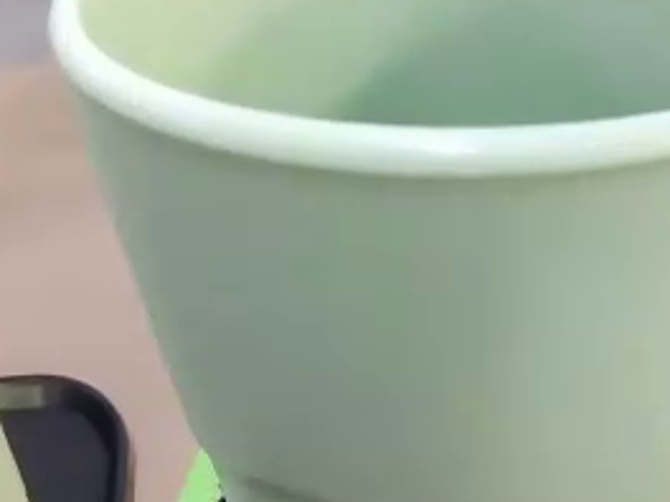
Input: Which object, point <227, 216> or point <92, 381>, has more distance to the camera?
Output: point <92, 381>
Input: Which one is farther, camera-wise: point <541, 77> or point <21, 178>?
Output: point <21, 178>
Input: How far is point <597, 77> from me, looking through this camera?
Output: approximately 4.5 in
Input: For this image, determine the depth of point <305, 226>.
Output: approximately 2.3 in
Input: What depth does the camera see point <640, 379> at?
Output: approximately 2.6 in
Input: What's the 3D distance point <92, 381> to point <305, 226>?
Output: approximately 18.9 in
